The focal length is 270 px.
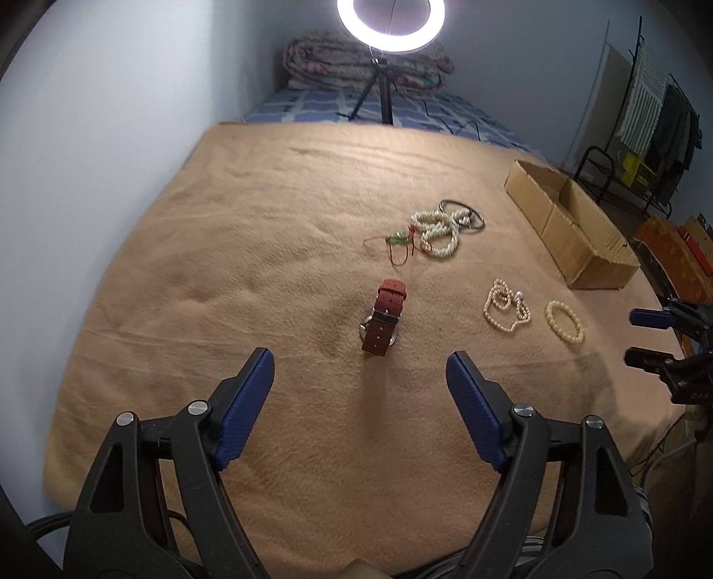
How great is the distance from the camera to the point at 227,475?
0.143 metres

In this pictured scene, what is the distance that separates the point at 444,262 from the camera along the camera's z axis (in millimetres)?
297

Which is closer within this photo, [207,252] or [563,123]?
[207,252]

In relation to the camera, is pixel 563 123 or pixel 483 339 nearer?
pixel 483 339

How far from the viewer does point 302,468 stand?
156 millimetres

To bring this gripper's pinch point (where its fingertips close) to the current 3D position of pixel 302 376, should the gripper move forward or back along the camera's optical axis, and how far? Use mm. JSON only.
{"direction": "forward", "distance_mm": 71}

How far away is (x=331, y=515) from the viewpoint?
13.5 centimetres

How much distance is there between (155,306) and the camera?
222 mm

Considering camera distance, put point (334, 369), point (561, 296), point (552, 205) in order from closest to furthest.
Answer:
point (334, 369)
point (561, 296)
point (552, 205)

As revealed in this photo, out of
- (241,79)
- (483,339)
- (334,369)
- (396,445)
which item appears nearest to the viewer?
(396,445)

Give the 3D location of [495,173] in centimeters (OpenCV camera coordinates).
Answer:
(29.0, -22.5, 49.3)

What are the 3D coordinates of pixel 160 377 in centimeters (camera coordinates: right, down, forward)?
(-16.6, 8.1, 18.0)

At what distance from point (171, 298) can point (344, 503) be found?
239 mm

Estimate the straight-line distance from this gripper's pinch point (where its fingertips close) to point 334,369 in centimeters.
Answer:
8.7

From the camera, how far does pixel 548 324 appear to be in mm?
253

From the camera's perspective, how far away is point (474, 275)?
287mm

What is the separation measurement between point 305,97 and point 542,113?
174.2 cm

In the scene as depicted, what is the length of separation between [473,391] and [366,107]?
2.988ft

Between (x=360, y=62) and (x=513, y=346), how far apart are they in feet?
3.926

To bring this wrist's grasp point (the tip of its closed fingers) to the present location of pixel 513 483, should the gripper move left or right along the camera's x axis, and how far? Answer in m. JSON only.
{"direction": "right", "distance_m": 0.037}

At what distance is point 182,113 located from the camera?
0.370 meters

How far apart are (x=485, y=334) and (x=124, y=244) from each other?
443mm

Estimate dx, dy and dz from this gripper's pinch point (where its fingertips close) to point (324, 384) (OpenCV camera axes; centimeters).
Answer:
(-2.5, 4.4, 6.9)

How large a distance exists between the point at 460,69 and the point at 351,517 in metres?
1.961

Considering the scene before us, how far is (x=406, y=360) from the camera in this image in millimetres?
219

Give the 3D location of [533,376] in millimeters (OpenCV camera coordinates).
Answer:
(168, 90, 211)

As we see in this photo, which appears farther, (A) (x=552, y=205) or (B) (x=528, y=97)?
(B) (x=528, y=97)
